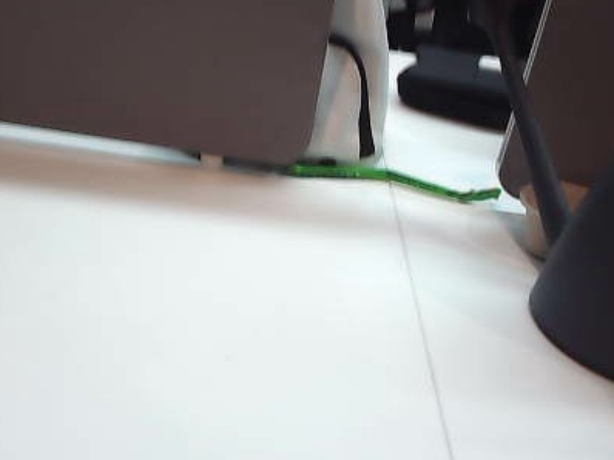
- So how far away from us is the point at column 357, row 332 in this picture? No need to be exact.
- 53 cm
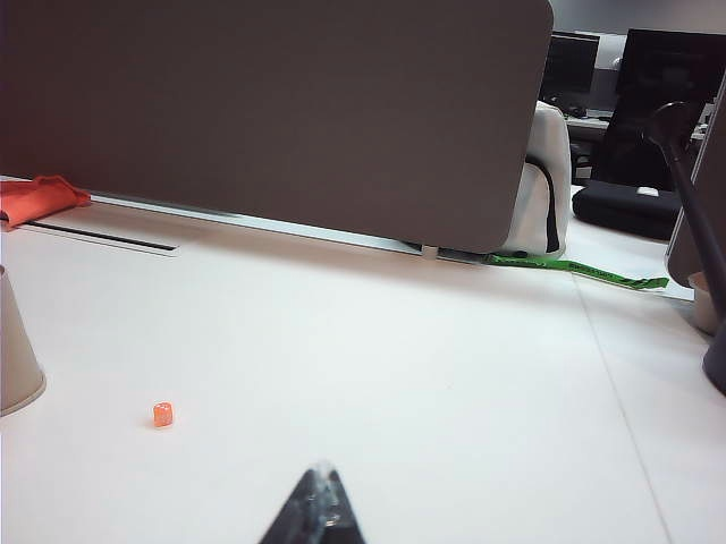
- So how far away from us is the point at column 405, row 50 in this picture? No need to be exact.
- 62 cm
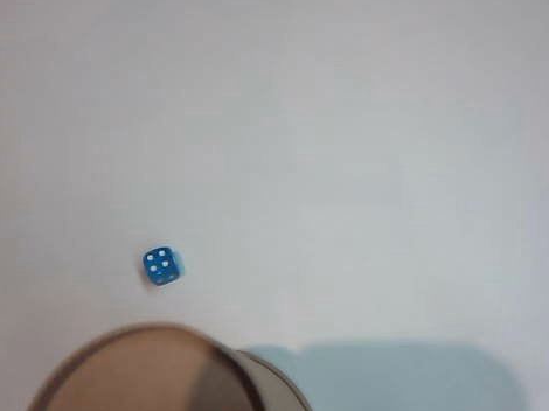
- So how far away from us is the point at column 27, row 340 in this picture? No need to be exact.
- 22 cm
